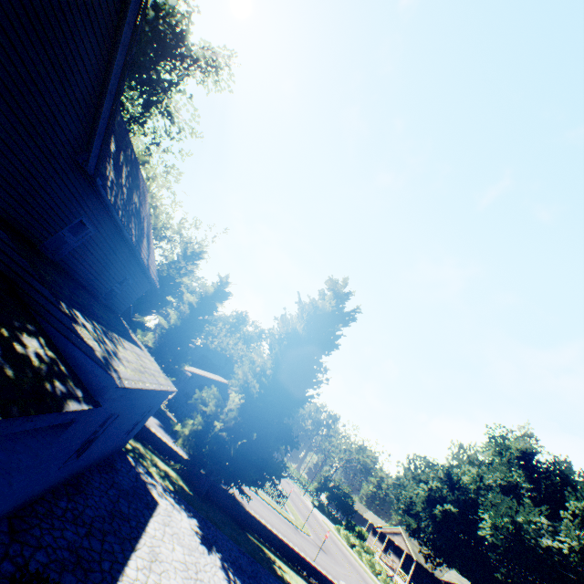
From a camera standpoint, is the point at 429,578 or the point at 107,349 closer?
the point at 107,349

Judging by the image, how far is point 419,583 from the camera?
4453 centimetres

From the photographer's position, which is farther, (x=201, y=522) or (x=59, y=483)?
(x=201, y=522)

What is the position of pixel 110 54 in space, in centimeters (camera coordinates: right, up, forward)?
(-416, 546, 670)

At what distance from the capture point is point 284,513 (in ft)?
94.6

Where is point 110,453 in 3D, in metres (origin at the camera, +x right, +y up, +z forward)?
(-7.47, -6.64, 12.04)

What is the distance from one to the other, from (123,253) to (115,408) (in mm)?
7124

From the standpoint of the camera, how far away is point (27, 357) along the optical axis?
186 inches

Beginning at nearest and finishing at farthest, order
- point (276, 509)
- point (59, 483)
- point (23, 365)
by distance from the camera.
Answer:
point (23, 365) → point (59, 483) → point (276, 509)

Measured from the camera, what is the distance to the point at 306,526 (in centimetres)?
3148

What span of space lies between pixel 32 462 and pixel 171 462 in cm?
1372

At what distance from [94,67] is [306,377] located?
1561cm

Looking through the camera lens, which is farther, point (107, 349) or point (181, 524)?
point (181, 524)

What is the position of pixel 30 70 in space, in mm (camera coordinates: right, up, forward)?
(-5138, 4349, 5738)

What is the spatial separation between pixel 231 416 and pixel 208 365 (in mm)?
32372

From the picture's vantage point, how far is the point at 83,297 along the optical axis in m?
9.81

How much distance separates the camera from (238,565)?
1226 centimetres

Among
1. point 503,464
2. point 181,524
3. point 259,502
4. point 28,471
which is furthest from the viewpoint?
point 503,464

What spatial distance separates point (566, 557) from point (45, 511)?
38638mm

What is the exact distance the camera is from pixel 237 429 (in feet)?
54.4

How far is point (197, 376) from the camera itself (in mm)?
36469

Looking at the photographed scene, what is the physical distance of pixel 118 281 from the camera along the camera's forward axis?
13.6 m

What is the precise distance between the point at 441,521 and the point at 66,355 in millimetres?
39732
